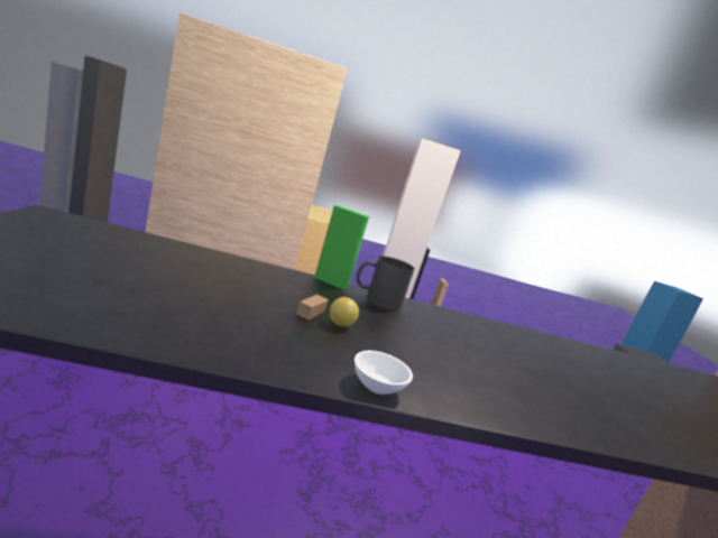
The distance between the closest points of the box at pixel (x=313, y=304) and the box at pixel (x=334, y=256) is 16.9 cm.
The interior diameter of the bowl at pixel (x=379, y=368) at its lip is 8.5 cm.
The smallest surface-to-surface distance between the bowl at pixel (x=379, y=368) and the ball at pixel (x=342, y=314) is 13.1 cm.
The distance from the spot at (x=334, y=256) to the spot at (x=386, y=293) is 15.9 cm.
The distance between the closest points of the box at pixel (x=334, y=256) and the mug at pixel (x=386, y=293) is 1.9 cm.
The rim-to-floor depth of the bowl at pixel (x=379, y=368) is 2.9 cm.
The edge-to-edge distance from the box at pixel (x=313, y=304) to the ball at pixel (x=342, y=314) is 2.2 cm.
